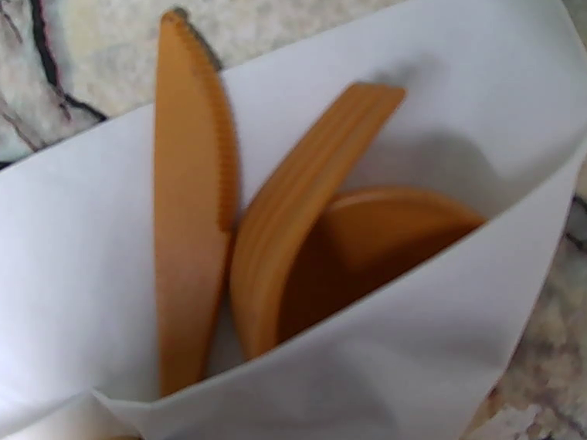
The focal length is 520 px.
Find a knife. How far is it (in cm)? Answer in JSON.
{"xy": [196, 151], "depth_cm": 8.3}
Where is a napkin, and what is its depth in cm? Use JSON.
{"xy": [0, 337], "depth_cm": 8.9}
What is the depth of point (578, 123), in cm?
8.4
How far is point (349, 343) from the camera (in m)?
0.066
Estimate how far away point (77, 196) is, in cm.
8.7
